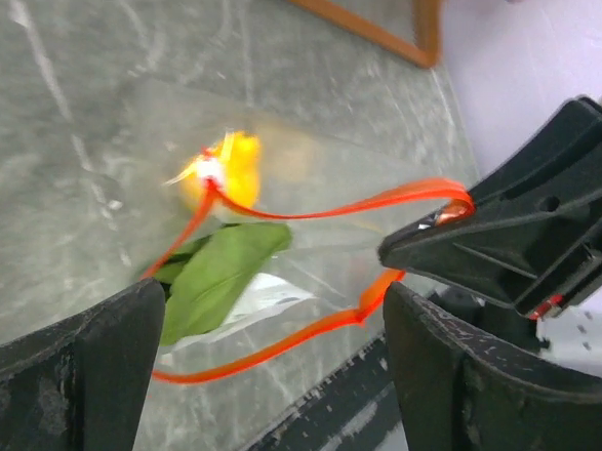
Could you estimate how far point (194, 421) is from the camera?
15.46 inches

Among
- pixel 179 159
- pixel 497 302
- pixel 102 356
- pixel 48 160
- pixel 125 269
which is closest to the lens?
pixel 102 356

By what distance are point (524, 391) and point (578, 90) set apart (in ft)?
2.451

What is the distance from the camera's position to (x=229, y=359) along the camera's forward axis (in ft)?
1.390

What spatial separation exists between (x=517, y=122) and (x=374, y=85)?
0.945 feet

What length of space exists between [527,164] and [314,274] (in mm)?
311

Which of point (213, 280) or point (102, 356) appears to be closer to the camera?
point (102, 356)

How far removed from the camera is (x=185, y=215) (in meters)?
0.414

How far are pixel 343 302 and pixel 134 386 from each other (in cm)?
42.1

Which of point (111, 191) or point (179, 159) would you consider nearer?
point (111, 191)

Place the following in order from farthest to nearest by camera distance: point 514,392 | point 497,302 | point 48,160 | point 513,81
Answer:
point 513,81, point 48,160, point 497,302, point 514,392

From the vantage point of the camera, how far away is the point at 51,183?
0.344 metres

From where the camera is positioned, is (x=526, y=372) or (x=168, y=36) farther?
(x=168, y=36)

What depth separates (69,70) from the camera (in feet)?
1.192

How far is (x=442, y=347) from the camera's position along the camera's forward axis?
0.294ft

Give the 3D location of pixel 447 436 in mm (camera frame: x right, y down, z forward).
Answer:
(29, 42, 87)

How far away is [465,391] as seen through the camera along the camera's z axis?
7.8 centimetres

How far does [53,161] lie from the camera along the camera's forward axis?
1.138 ft

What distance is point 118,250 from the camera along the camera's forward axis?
1.214 ft

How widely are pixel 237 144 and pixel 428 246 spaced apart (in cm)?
19.0

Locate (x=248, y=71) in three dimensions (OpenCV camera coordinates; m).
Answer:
(-0.057, -0.167, 0.481)

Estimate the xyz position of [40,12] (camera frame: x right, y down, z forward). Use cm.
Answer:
(-21.2, -17.3, 35.4)

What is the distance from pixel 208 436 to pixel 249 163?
25.1 cm
